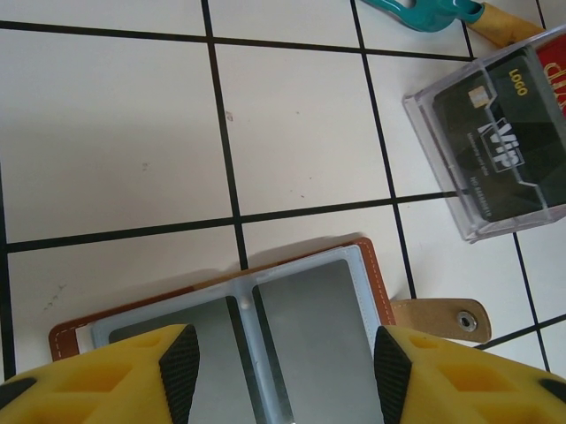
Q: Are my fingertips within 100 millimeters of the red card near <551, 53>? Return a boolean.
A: false
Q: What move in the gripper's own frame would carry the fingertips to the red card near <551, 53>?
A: 158 millimeters right; 66 millimeters up; 159 millimeters forward
